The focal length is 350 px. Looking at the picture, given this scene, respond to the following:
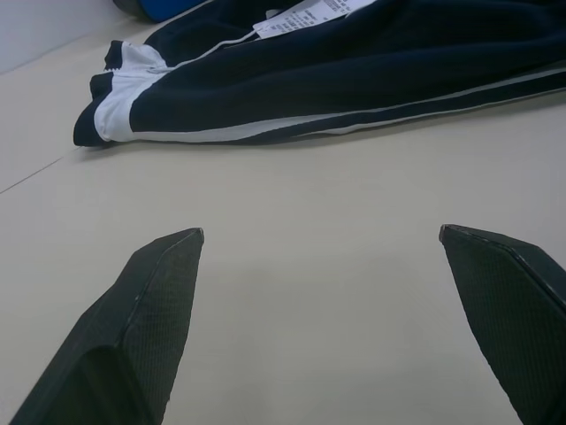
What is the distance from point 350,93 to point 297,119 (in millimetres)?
36

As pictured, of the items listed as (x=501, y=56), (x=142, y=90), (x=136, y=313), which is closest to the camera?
(x=136, y=313)

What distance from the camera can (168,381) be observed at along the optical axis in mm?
74

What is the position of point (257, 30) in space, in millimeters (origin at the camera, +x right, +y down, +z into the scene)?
(-20, -147, 277)

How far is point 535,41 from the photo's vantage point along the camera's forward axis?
18.2 cm

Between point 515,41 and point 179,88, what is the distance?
21.6cm

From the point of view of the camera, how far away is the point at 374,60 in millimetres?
201

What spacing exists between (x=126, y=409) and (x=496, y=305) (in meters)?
0.08

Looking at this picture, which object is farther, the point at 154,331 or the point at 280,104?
the point at 280,104

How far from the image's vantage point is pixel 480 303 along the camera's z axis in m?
0.08

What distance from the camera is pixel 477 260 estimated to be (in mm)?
83

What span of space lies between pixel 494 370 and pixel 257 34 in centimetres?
27.5

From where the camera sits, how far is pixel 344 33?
22.4cm

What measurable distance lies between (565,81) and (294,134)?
6.01 inches

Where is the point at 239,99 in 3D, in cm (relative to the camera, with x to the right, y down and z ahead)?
(-2.8, -7.4, 22.5)

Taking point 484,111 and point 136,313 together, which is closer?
point 136,313

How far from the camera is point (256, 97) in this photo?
222mm

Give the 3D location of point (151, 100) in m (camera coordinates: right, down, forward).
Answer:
(-0.093, -0.080, 0.244)

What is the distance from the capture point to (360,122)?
0.21 metres

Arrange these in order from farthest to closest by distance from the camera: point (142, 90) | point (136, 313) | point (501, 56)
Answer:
1. point (142, 90)
2. point (501, 56)
3. point (136, 313)

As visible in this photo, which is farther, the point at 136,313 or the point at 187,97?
the point at 187,97

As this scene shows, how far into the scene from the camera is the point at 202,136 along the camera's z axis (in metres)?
0.24

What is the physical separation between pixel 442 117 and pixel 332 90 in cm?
7.0
